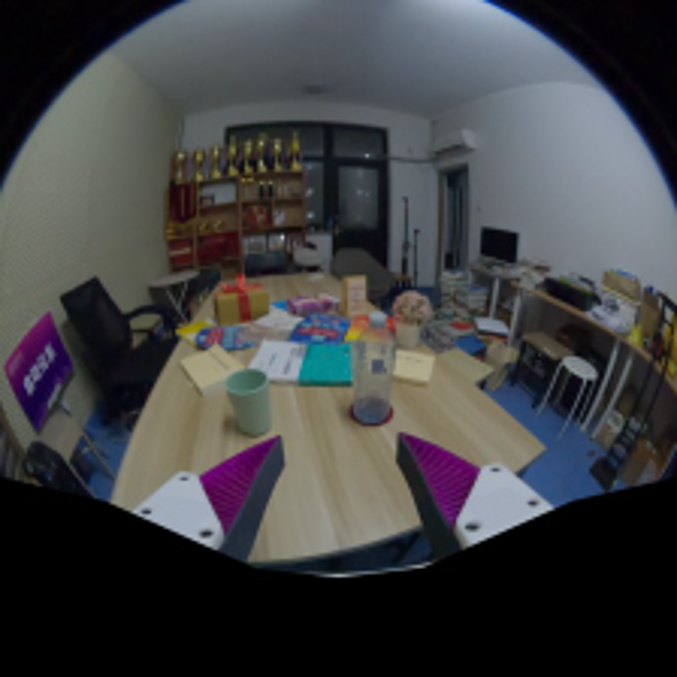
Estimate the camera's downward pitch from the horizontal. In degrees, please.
25°
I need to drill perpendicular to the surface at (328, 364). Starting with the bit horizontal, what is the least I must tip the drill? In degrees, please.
88°
